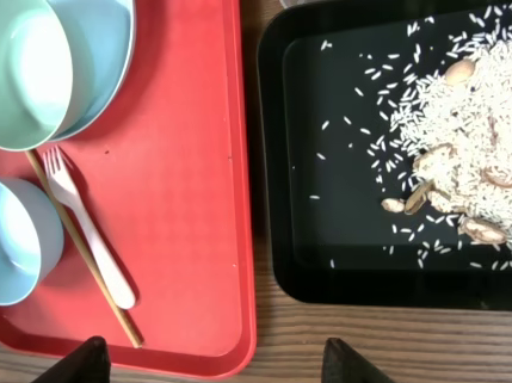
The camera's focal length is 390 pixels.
distance camera the black tray at pixel (335,267)
Report lengths in mm.
291 mm or so.

distance left right from fingers to the black tray at pixel (335,267)? Report lengths in mm.
For the black tray at pixel (335,267): 90 mm right.

